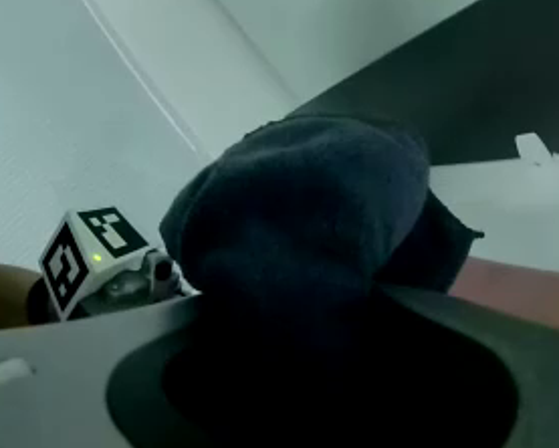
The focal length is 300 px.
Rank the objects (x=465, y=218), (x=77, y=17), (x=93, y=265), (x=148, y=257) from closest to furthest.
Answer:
1. (x=93, y=265)
2. (x=148, y=257)
3. (x=465, y=218)
4. (x=77, y=17)

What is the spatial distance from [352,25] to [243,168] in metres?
0.70

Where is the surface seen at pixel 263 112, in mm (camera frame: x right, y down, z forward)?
(-67, -405, 1074)

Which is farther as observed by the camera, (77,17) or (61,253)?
(77,17)

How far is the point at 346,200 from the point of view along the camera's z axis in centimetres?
8.5

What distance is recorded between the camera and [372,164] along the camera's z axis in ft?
0.29

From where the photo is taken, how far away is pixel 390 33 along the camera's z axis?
54.2cm

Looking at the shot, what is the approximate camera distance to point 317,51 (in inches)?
30.28

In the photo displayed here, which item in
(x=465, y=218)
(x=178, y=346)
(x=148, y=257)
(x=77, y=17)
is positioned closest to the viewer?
(x=178, y=346)

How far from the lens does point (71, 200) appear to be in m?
0.98

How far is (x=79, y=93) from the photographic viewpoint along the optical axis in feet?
3.04

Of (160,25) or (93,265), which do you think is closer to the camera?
(93,265)

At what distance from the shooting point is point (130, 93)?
97.2 centimetres

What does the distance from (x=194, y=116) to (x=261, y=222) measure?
3.480ft

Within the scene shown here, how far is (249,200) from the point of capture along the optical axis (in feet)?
0.29

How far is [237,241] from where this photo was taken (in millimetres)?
89

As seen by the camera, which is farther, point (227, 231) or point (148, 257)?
point (148, 257)

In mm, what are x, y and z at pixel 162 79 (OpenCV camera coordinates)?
(-432, -487, 983)

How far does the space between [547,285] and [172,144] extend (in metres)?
1.08

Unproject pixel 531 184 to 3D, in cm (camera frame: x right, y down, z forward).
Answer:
(33.9, -3.3, 33.4)

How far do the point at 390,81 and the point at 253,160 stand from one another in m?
0.45

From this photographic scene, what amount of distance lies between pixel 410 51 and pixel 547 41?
189 mm

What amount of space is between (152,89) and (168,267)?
937mm
